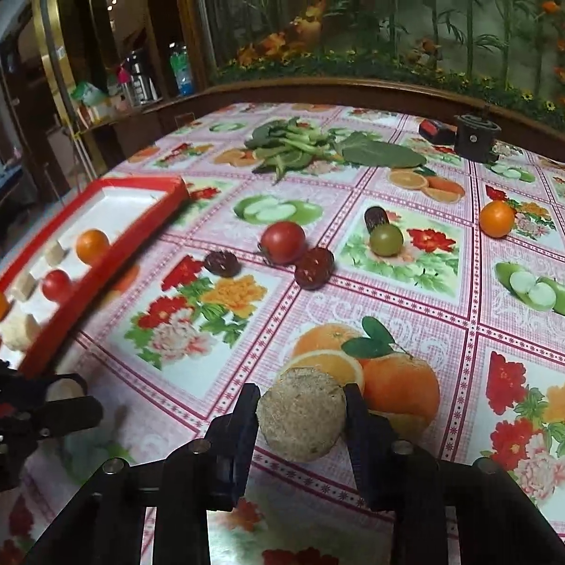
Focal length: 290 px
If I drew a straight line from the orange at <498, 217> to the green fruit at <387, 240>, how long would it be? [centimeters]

11 centimeters.

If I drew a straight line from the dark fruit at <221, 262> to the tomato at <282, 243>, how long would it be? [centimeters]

5 centimeters.

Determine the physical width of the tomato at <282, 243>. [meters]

0.03 meters.

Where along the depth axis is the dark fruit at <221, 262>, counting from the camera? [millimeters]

201 millimeters.

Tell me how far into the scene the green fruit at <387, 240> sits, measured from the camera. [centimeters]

19 centimeters.

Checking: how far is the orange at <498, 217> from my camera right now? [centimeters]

20 centimeters.

